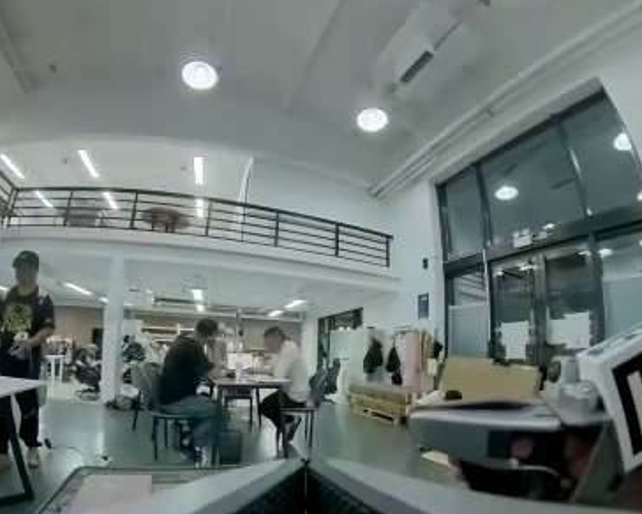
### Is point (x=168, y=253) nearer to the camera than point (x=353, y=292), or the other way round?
point (x=168, y=253)

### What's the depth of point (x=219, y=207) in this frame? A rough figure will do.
about 513cm

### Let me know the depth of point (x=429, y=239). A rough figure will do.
about 509cm

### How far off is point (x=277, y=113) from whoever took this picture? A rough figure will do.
about 536cm

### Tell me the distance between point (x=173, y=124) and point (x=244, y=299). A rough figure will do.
about 397cm

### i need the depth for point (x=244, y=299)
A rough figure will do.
about 606cm

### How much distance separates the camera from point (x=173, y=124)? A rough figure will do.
about 465cm

